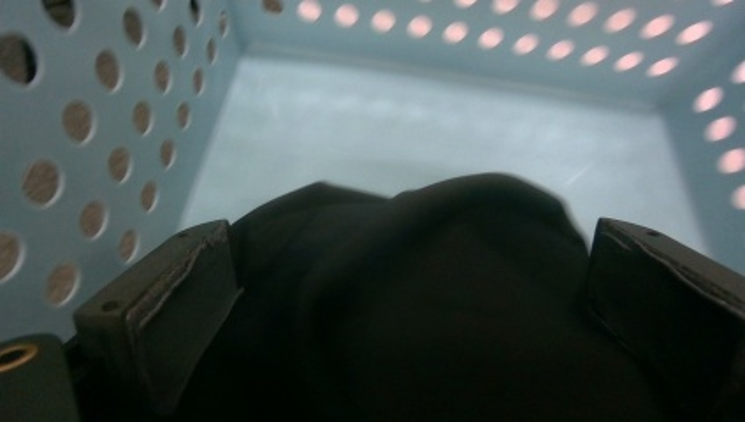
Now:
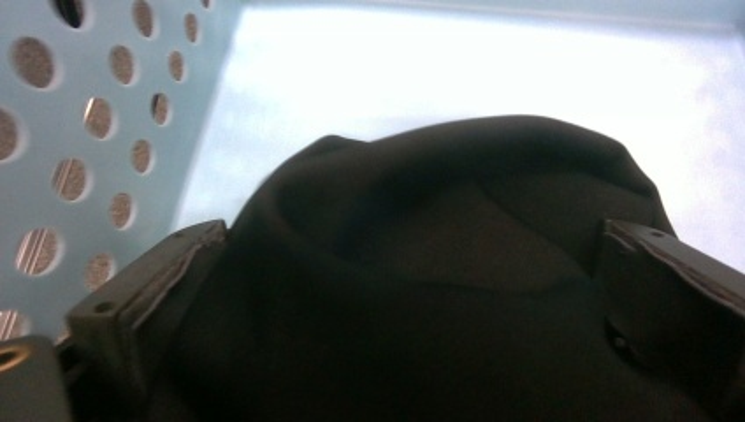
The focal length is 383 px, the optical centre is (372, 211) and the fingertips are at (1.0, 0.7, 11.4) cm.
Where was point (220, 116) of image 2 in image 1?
[217, 155]
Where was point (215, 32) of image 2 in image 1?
[216, 83]
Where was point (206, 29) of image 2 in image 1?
[209, 81]
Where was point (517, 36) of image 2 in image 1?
[482, 100]
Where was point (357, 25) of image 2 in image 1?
[343, 79]
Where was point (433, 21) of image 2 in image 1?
[410, 82]
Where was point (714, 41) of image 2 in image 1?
[639, 116]
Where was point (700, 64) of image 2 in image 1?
[629, 134]
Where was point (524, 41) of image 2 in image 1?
[488, 105]
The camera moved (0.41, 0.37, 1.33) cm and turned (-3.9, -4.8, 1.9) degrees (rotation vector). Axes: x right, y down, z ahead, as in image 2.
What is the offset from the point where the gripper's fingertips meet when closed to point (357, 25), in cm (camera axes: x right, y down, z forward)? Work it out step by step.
In image 1: (343, 79)
Lens distortion: small
Without the rotation = (343, 79) rotated by (3.9, 4.8, -1.9) degrees = (370, 50)
Shift in y = 50 - 25 = 25 px
Pixels from centre = 50 - 211 = -161 px
Depth = (focal length * move down - pixels from centre * move ahead) / shift = (383 * 0.37 - (-161) * 1.33) / 25 = (141.71 - (-214.13)) / 25 = 355.84 / 25 = 14.2 cm
Right of the camera = (x - centre x) * depth / focal length = (357 - 372) * 14.2 / 383 = -0.6 cm
Down from the camera = (y - centre y) * depth / focal length = (25 - 211) * 14.2 / 383 = -6.9 cm
Offset = (right, down, depth) - fingertips = (-0.6, -6.9, 14.2) - (1.0, 0.7, 11.4) = (-1.6, -7.6, 2.8) cm
Between the fingers? no
